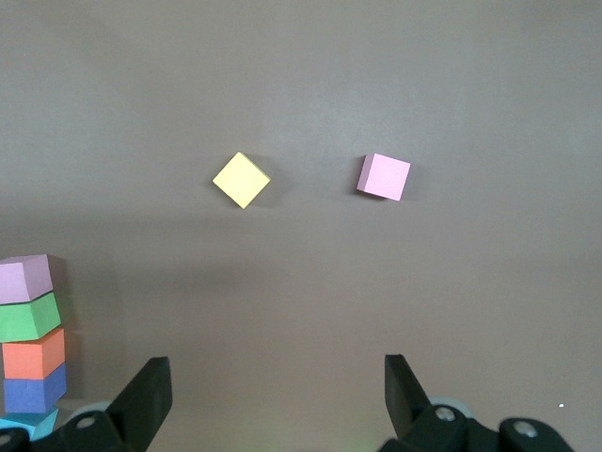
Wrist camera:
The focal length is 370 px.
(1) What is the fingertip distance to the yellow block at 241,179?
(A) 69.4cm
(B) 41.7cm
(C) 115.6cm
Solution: (B) 41.7cm
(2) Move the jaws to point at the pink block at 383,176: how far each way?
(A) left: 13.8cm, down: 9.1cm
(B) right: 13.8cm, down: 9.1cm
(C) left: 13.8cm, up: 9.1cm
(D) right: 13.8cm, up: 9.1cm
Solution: (D) right: 13.8cm, up: 9.1cm
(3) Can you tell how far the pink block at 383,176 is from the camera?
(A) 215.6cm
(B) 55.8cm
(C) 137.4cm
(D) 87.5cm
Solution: (B) 55.8cm
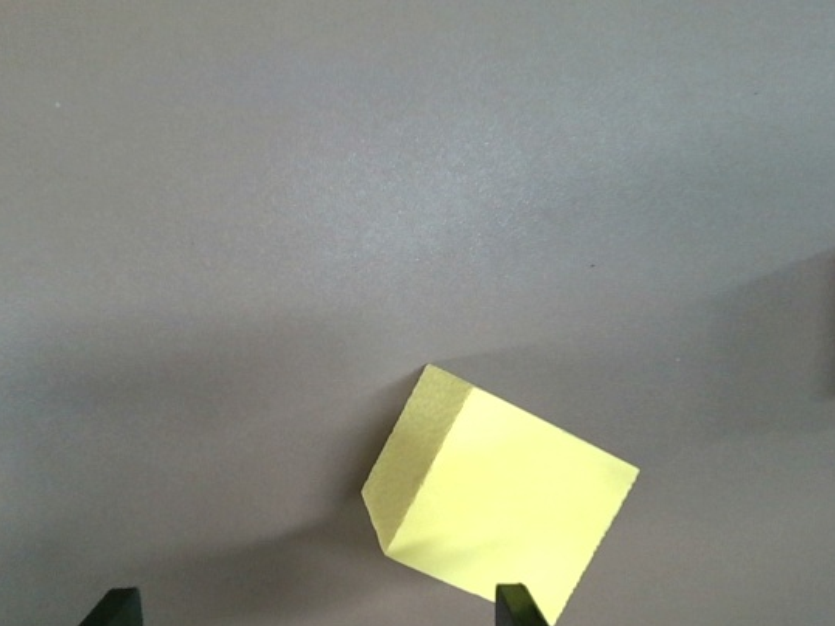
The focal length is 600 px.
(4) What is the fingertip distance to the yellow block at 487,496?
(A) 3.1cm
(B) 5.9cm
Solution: (B) 5.9cm
